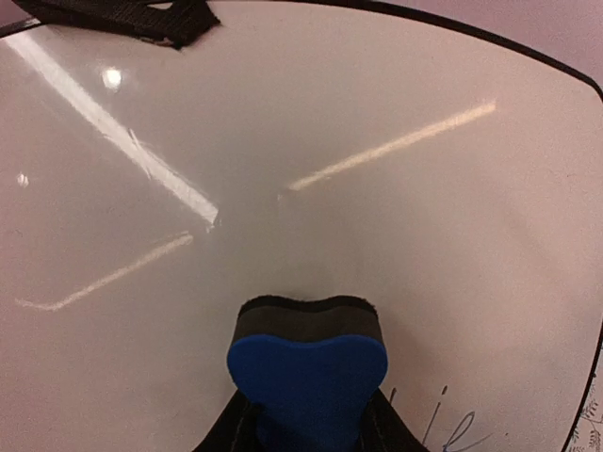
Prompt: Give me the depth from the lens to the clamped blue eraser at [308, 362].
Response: 6.6 cm

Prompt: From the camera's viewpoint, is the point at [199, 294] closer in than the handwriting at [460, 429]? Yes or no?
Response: yes

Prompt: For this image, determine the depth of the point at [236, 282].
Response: 10.4 cm

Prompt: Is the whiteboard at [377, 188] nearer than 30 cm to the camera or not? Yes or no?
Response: yes

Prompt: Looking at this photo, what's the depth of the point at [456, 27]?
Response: 11.3 cm

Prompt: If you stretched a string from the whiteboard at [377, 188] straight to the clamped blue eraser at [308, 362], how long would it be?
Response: 6.7 cm

